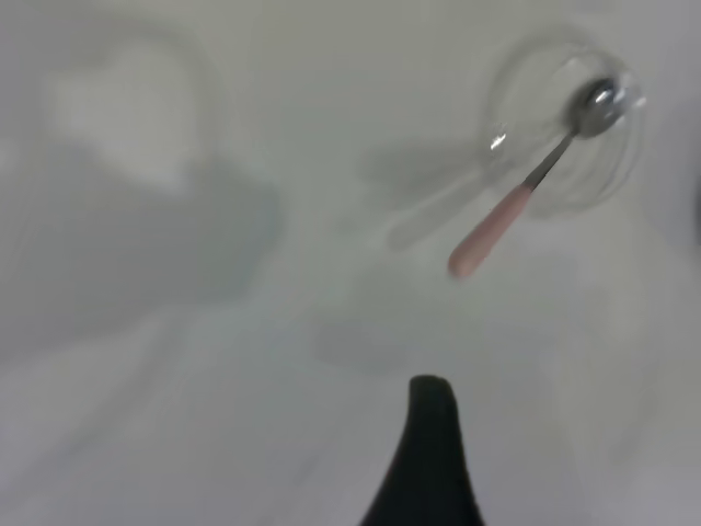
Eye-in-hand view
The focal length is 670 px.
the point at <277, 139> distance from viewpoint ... 29.2 centimeters
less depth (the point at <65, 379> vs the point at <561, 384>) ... The point at <65, 379>
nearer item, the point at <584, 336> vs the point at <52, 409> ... The point at <52, 409>
